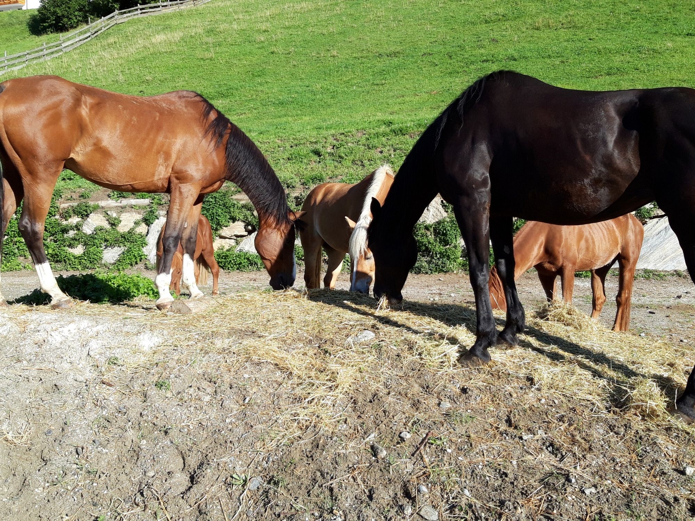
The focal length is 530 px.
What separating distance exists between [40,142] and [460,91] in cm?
2073

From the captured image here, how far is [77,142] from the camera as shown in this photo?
5242mm

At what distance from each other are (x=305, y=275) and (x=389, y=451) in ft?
20.4

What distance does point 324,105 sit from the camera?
78.2 ft

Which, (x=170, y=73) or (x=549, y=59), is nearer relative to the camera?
(x=549, y=59)

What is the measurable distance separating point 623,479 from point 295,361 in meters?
2.45

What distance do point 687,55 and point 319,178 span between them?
18.7 m

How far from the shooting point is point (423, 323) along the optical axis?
16.9 feet

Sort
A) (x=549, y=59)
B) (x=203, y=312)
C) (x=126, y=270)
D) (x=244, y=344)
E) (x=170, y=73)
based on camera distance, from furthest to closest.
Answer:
1. (x=170, y=73)
2. (x=549, y=59)
3. (x=126, y=270)
4. (x=203, y=312)
5. (x=244, y=344)

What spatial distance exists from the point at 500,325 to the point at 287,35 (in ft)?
111

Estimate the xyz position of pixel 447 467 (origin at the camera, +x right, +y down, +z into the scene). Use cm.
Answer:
(63, 130, 332)

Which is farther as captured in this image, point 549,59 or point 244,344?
point 549,59

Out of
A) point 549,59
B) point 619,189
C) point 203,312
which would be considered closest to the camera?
point 619,189

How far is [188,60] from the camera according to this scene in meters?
32.0

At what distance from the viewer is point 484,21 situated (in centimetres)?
3188

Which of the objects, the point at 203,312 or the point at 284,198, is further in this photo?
the point at 284,198

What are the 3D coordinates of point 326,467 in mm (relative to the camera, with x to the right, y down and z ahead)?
(-134, 1338, 3418)

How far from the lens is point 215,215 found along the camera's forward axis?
44.3 ft

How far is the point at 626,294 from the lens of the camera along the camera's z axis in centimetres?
788

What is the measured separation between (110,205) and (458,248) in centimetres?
931

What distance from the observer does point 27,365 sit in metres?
4.43

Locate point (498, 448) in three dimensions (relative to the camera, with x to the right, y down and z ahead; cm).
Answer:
(98, 122, 343)

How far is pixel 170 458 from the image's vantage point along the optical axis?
367cm
